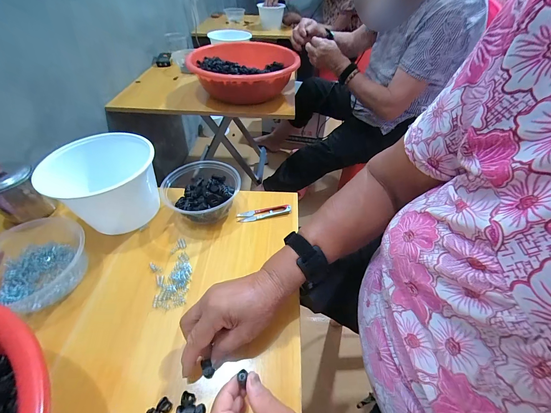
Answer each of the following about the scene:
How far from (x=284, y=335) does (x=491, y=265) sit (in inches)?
9.65

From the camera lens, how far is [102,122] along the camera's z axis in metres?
0.745

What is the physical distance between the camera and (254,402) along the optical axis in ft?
0.807

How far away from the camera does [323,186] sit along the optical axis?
3.902 ft

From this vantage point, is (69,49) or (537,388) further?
(69,49)

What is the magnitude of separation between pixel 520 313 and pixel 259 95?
30.06 inches

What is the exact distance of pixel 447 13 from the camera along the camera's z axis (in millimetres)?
615

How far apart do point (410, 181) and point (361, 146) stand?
0.656 metres

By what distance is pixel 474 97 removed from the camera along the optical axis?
0.201 m

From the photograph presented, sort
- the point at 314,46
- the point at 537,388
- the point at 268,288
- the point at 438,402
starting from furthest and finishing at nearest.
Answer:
the point at 314,46 → the point at 268,288 → the point at 438,402 → the point at 537,388

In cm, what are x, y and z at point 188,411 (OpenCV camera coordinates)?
(-9.3, 21.9, 26.6)

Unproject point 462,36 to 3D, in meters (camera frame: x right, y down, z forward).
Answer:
(0.477, -0.434, 0.637)

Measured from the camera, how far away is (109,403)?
0.279 m

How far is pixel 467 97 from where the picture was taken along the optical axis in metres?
0.204

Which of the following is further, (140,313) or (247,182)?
(247,182)

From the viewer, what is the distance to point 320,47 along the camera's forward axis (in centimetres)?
75.3

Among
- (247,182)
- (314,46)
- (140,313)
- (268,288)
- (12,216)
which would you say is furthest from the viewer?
(247,182)

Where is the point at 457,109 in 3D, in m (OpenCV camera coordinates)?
(0.154, -0.082, 0.212)

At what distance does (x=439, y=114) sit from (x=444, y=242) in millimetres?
123

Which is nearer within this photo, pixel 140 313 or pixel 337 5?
pixel 140 313

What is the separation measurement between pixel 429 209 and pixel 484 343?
0.104 m

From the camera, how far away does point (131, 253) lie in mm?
408

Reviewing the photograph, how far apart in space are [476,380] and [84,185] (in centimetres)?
48.9
